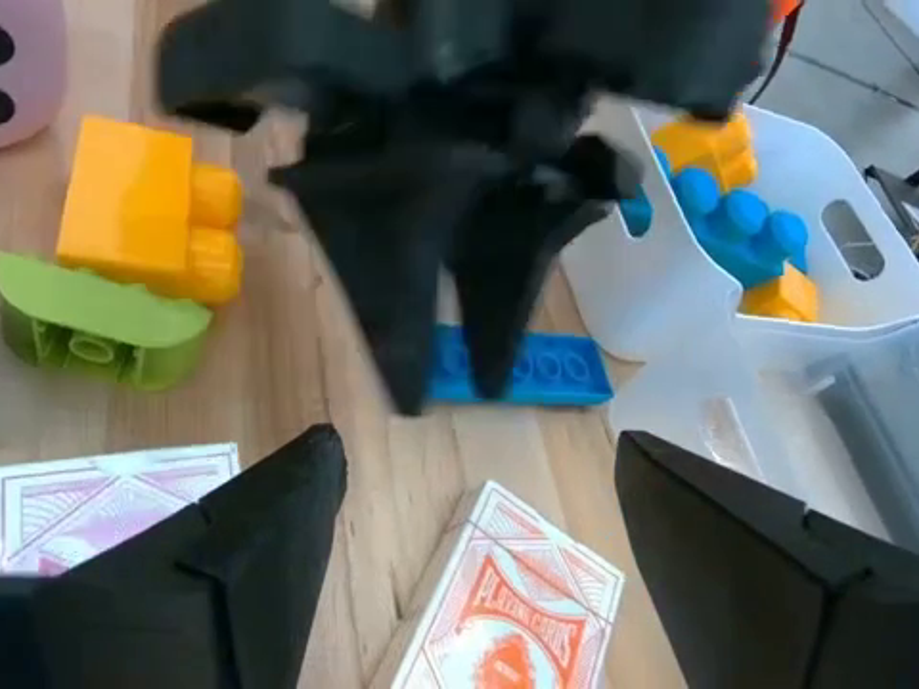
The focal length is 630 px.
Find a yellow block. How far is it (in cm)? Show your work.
Position in the image: (156, 203)
Edges: (67, 193), (232, 226)
Apparent size = √((232 − 67)² + (226 − 193)²) = 168 px
True size ≈ 5.5 cm
Distance = focal length × true size ÷ apparent size = 630 × 5.5 ÷ 168 = 20.6 cm
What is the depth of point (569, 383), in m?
0.286
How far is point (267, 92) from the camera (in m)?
0.121
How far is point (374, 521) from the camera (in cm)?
22.5
